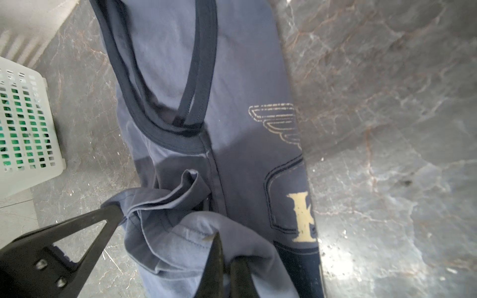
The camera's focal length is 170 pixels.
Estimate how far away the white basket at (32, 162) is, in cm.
29.9
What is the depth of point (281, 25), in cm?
13.0
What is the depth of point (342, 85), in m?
0.117
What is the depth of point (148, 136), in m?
0.190
